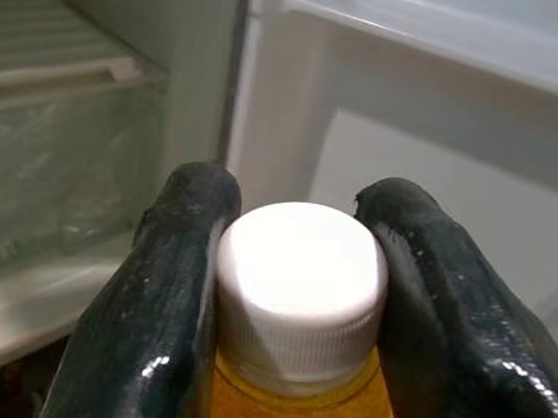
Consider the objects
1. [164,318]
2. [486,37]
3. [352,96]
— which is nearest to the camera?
[164,318]

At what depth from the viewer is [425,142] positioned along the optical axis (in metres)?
0.390

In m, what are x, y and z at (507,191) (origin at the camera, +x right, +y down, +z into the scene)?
(0.161, -0.012, 0.368)

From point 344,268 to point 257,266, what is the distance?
13 mm

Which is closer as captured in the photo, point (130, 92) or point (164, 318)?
point (164, 318)

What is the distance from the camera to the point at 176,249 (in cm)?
6.9

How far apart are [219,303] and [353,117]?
360 mm

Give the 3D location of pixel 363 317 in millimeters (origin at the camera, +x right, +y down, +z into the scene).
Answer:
(12, 15, 75)

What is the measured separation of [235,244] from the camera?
8.1 centimetres

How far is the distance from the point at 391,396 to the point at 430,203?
0.031 m

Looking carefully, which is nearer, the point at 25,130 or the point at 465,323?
the point at 465,323

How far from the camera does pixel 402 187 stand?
0.090 meters

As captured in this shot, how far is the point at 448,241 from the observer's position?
0.073 meters

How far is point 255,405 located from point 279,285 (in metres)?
0.022

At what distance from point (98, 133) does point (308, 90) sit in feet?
0.809

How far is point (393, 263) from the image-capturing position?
0.079 metres

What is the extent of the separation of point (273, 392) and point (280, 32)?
0.991 feet

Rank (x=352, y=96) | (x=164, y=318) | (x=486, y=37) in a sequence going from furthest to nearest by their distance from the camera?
1. (x=352, y=96)
2. (x=486, y=37)
3. (x=164, y=318)

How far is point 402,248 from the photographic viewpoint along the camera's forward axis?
77mm

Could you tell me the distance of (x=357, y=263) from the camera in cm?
7.9

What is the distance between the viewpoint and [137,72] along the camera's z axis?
1.670 ft

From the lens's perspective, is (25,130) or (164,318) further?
(25,130)

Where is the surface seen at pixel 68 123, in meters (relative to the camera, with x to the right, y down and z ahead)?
(-0.208, -0.084, 0.492)
